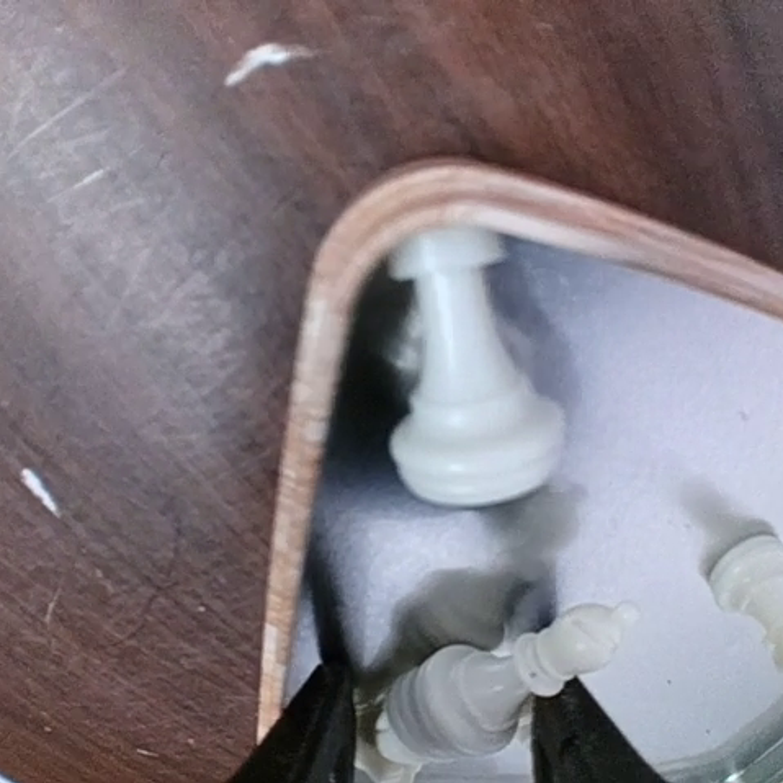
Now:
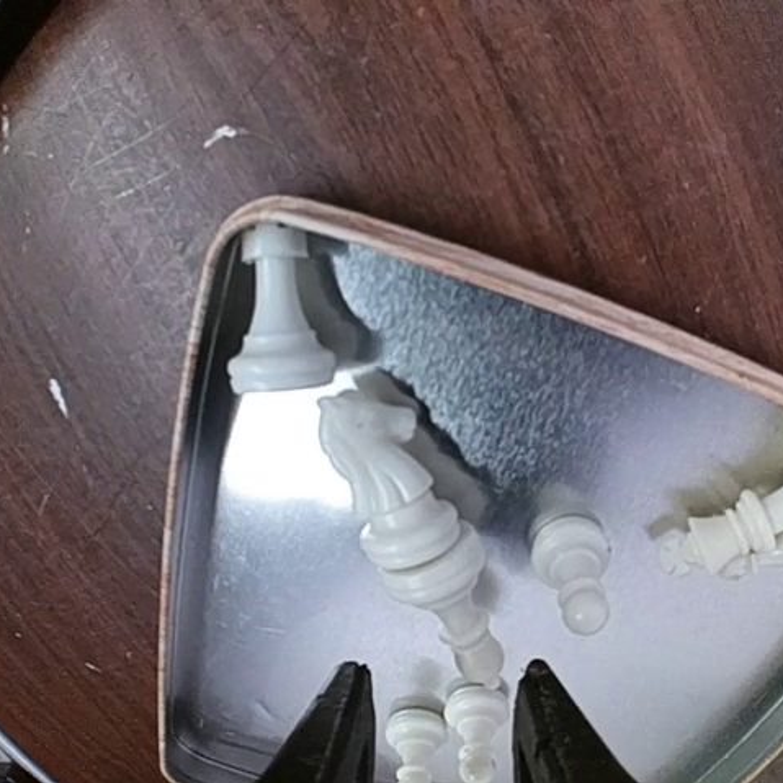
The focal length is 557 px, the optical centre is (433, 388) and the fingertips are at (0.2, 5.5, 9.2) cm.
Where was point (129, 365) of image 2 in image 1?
[141, 443]
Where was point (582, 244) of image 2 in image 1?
out of view
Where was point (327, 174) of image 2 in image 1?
[461, 121]
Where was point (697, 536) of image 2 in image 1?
out of view
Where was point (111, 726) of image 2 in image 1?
out of view
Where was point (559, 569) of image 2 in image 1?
[758, 602]
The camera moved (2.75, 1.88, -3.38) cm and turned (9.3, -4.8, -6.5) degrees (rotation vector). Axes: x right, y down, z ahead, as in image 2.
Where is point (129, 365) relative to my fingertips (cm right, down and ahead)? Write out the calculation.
In image 1: (141, 443)
Lens distortion: noticeable, but triangulation still works here
With the camera's turn undone = (141, 443) rotated by (-9.3, 4.8, 6.5) degrees = (183, 502)
Shift in y = 502 - 365 = 137 px
Pixels from centre = 502 - 388 = 114 px
Depth = (focal length * move down - pixels from centre * move ahead) / shift = (557 * 1.88 - 114 * (-3.38)) / 137 = (1047.16 - (-385.32)) / 137 = 1432.48 / 137 = 10.5 cm
Right of the camera: about -6.4 cm
Down from the camera: about -0.5 cm
From the fingertips = (right, down, depth) - fingertips = (-6.4, -0.5, 10.5) - (0.2, 5.5, 9.2) = (-6.6, -6.0, 1.3) cm
Would the fingertips close on that exact spot? no
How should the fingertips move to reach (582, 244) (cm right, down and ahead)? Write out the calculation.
In image 1: out of view, so can't triangulate
Depth: about 8.9 cm
Right of the camera: about 2.5 cm
Down from the camera: about -2.4 cm
From the fingertips = (right, down, depth) - fingertips = (2.5, -2.4, 8.9) - (0.2, 5.5, 9.2) = (2.3, -7.9, -0.3) cm
Would the fingertips close on that exact spot? no
